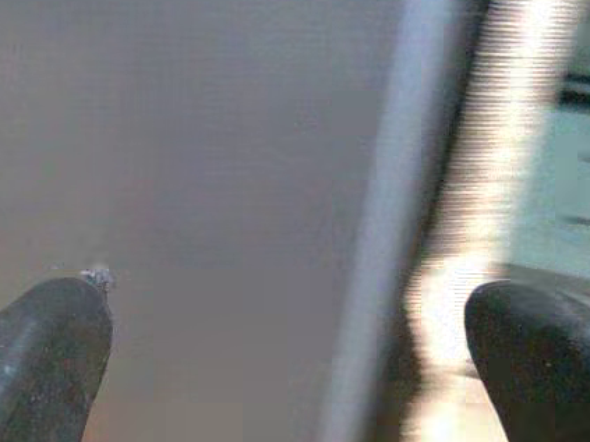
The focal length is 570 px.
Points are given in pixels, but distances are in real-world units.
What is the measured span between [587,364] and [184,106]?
6.15 inches

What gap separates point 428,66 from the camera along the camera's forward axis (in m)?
0.184

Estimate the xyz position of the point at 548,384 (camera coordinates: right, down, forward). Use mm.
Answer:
(35, 22, 80)

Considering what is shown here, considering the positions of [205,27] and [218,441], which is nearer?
[205,27]

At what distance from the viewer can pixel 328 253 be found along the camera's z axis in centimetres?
21.4

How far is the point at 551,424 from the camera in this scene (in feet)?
0.260

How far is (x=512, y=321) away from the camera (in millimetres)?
90

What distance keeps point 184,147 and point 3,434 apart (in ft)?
0.507

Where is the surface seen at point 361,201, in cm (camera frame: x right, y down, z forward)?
(2.3, -0.7, 20.4)

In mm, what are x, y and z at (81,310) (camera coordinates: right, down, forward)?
(-32, 13, 82)

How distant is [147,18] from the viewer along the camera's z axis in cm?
18.6

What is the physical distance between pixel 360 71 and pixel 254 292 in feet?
0.304

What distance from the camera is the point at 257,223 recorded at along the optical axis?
212 mm

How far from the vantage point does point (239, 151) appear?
202mm

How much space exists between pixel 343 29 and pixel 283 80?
0.024 m

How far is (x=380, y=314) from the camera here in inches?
8.65

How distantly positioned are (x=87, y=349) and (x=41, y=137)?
150mm

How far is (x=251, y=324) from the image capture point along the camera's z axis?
23.1cm

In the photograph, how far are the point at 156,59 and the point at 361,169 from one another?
79 mm
